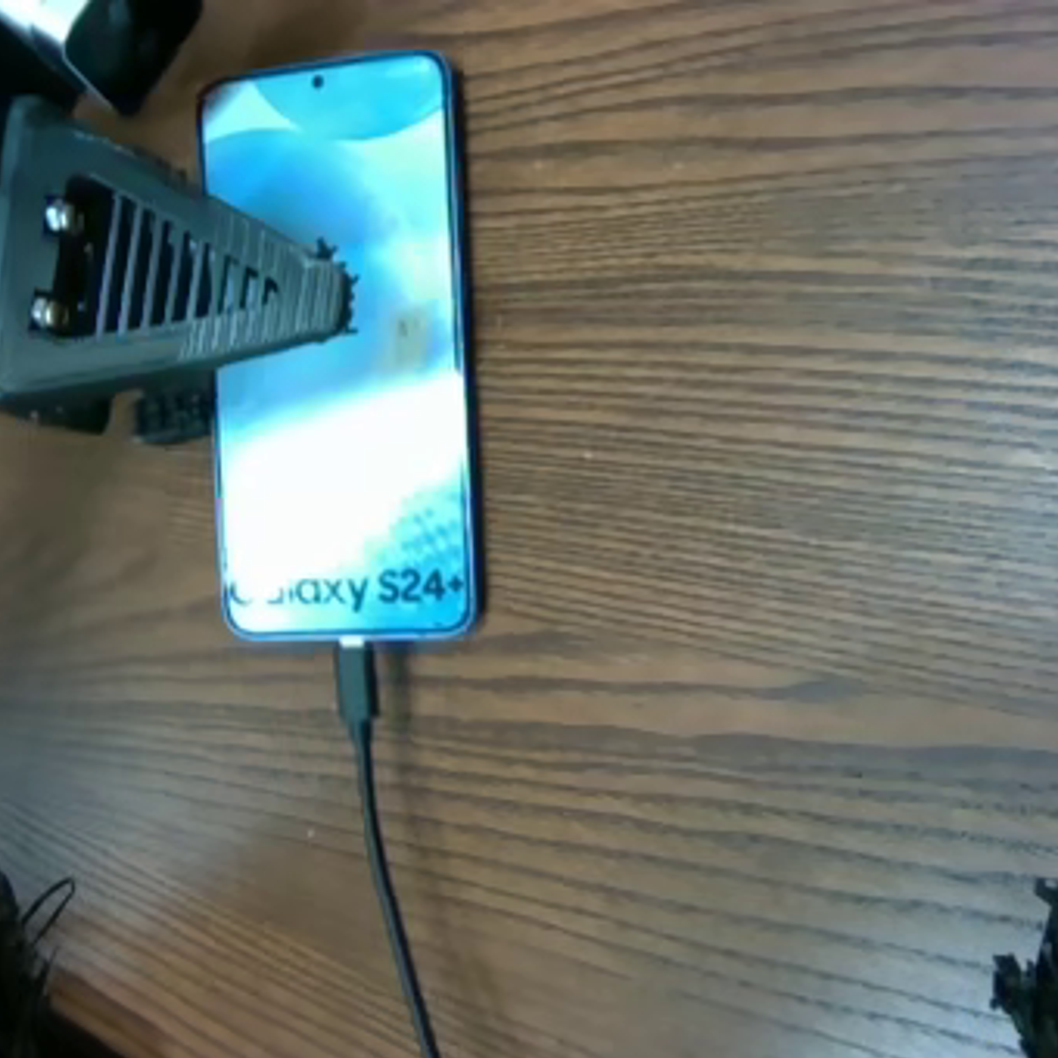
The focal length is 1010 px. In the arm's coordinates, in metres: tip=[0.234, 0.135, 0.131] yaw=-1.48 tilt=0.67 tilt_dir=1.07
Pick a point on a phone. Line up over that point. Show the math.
Phone: at (331, 138)
Spot straight below the gripper: (929, 681)
Error right in the image ≈ -0.159 m
Error up in the image ≈ 0.135 m
Image right, in the arm's axes = (cos(yaw), sin(yaw)) = (cos(-1.48), sin(-1.48)) = (0.091, -0.996)
Image up, in the arm's axes = (-sin(yaw), cos(yaw)) = (0.996, 0.091)
Move = error right × image right + error up × image up = -0.159 × (0.091, -0.996) + 0.135 × (0.996, 0.091) = (0.120, 0.171) m
Goal = tip + move = (0.234, 0.135) + (0.120, 0.171) = (0.354, 0.306) m
Length of the move = √(0.120² + 0.171²) = 0.209 m
Lined up before the move (within 0.02 m)? 0.209 ≥ 0.02, so no
